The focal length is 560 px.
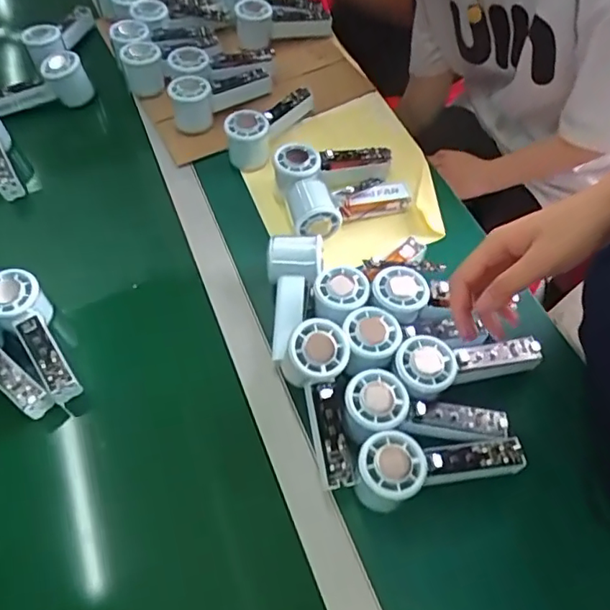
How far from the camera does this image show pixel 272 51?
2.763ft

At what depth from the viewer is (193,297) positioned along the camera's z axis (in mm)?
722

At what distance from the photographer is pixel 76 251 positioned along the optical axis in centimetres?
85.0

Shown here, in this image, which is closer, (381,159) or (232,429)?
(381,159)

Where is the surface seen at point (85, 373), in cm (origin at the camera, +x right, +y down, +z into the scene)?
(-27.3, 8.6, 70.6)

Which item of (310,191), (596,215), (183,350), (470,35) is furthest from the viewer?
(470,35)

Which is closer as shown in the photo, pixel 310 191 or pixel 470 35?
pixel 310 191

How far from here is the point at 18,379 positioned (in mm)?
566

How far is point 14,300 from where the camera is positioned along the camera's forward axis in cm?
58.3

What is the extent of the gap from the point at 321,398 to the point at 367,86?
2.042 ft

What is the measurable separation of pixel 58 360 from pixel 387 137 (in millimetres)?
562

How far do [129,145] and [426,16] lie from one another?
19.67 inches

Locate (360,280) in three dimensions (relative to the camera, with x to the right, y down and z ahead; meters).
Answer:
(0.058, -0.025, 0.585)

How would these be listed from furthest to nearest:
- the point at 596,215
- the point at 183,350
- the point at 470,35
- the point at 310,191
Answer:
the point at 470,35 > the point at 183,350 > the point at 310,191 > the point at 596,215

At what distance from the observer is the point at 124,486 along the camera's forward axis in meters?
0.821

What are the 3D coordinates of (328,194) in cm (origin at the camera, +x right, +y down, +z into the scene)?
(3.0, -14.0, 70.7)

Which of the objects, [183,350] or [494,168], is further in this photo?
[494,168]

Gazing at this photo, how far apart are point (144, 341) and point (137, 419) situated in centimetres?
13.6

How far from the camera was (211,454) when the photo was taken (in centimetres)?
87.0

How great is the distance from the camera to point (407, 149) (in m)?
0.728

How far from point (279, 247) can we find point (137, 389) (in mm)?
307

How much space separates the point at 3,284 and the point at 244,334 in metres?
0.295

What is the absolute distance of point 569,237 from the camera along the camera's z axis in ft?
1.267
